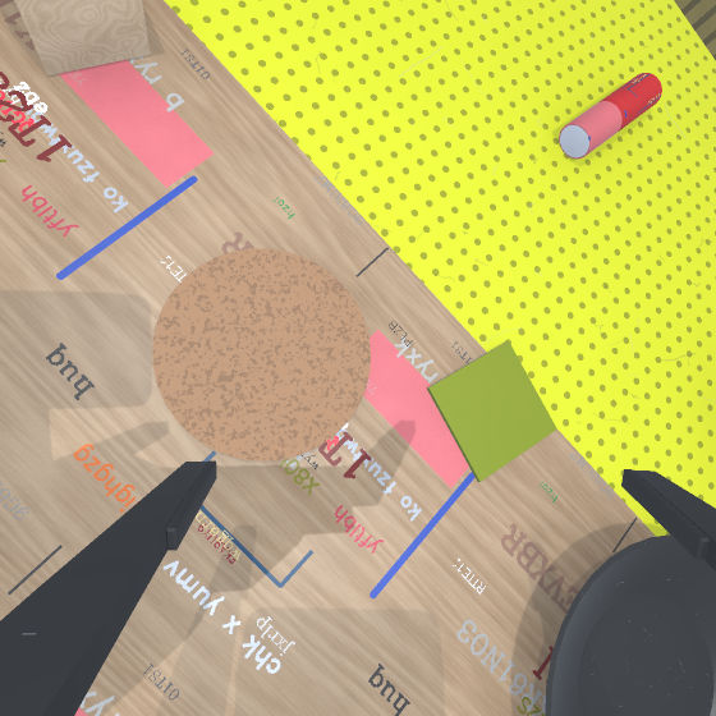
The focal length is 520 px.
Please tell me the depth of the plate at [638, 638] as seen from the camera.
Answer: I'd estimate 26.4 cm.
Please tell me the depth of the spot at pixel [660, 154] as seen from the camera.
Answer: I'd estimate 32.9 cm.
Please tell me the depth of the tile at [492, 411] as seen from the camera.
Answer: I'd estimate 26.4 cm.
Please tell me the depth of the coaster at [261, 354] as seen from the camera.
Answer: I'd estimate 23.6 cm.
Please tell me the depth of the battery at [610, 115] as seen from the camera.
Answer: I'd estimate 29.5 cm.
